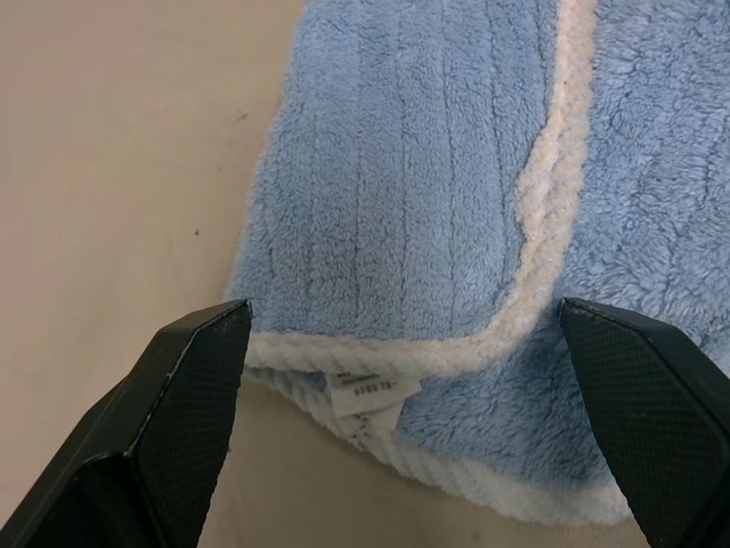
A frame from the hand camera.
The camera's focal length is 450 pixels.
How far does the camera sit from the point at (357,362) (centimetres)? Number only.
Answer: 10.0
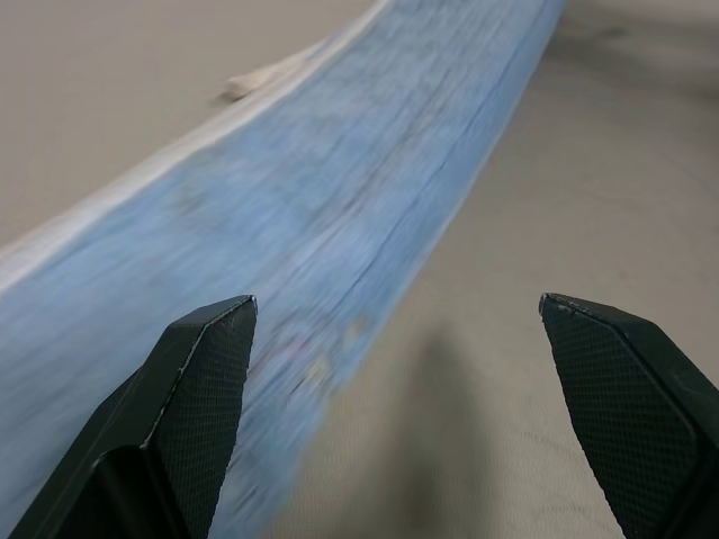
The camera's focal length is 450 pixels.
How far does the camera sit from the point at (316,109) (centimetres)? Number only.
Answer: 15.0
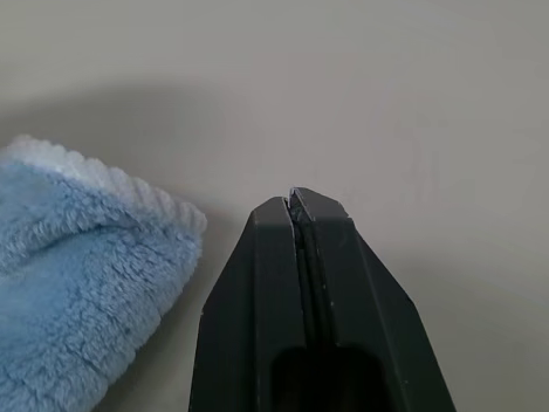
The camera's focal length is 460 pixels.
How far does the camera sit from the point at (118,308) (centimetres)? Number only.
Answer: 9.8
